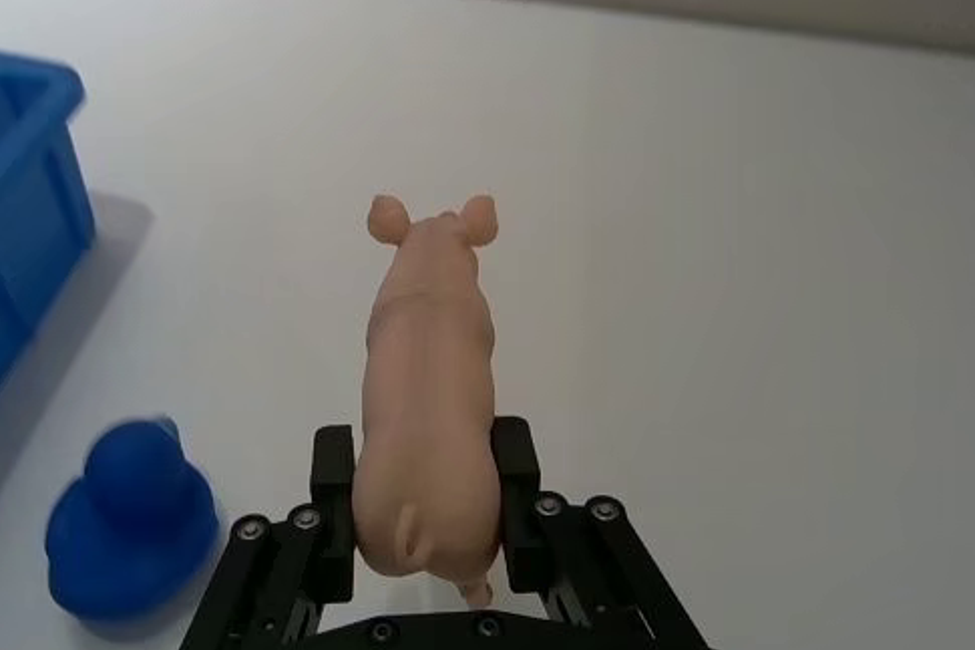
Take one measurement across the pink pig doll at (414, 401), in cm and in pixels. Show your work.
Actual size: about 2.8 cm
Opposite edges: (362, 401), (493, 401)
Size in pixels = 493 - 362 = 131 px
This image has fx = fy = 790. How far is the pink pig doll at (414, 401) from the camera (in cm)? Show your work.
Depth = focal length * actual size / size in pixels = 790 * 2.8 / 131 = 16.9 cm
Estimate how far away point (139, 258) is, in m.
0.32
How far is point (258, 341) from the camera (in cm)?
28.9
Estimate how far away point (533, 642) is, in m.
0.11
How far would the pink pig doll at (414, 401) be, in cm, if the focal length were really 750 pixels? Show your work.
Depth = focal length * actual size / size in pixels = 750 * 2.8 / 131 = 16.0 cm
